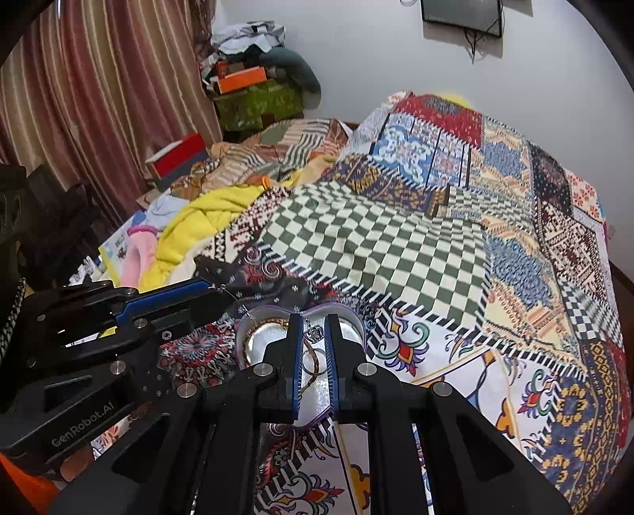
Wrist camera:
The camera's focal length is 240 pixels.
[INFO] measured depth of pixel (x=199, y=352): 7.8 in
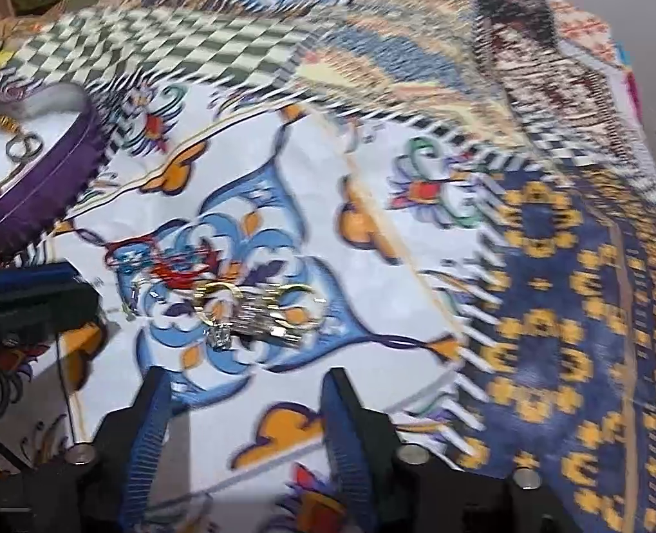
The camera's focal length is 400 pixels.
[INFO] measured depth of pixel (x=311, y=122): 7.0 in
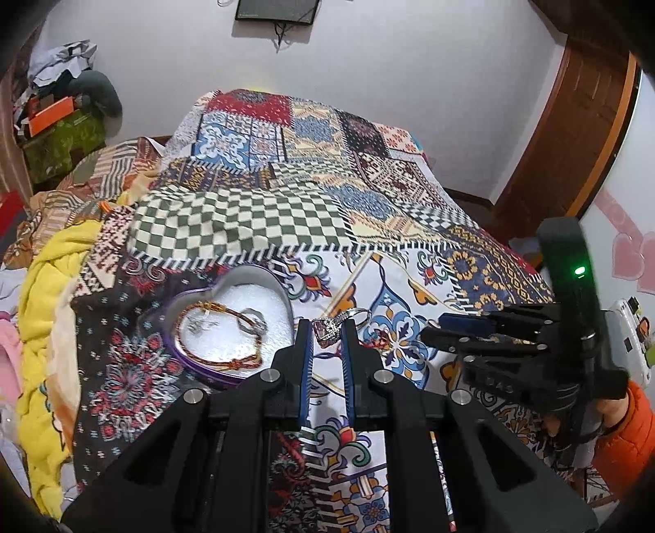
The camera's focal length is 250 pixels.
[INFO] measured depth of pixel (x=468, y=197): 78.1 in
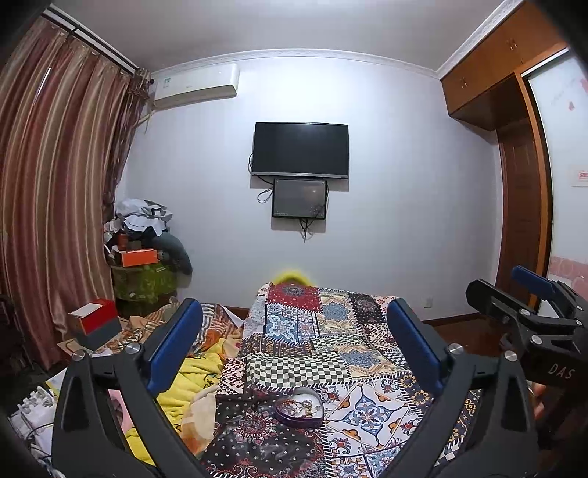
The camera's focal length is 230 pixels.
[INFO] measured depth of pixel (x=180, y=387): 17.3 in
